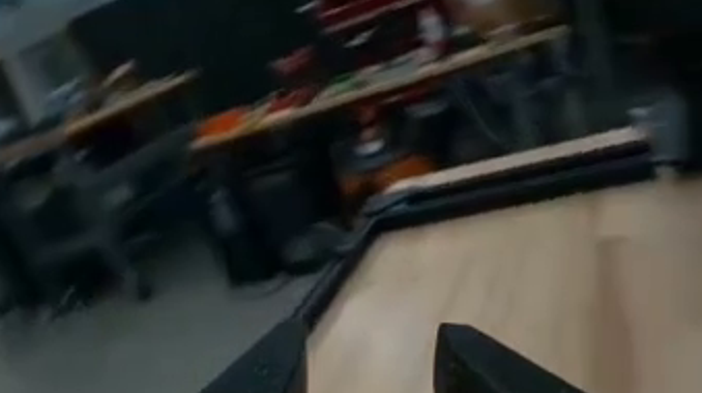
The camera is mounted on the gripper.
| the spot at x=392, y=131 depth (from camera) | 303 cm. |
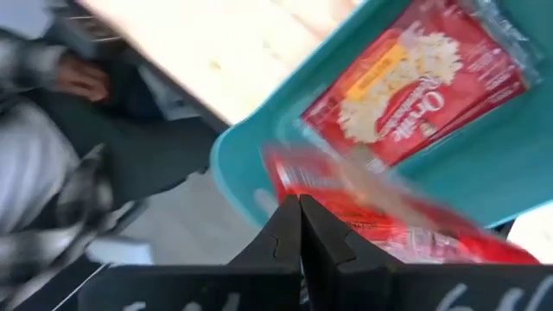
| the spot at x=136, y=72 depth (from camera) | 39 cm. |
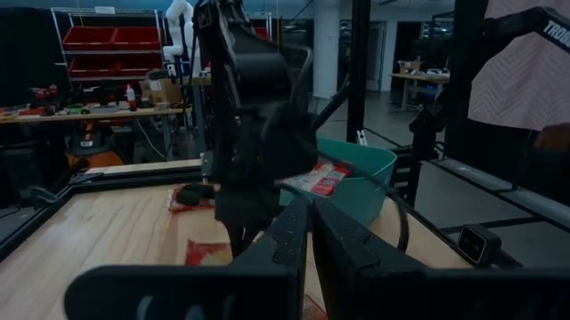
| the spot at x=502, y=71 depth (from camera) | 217 cm. |
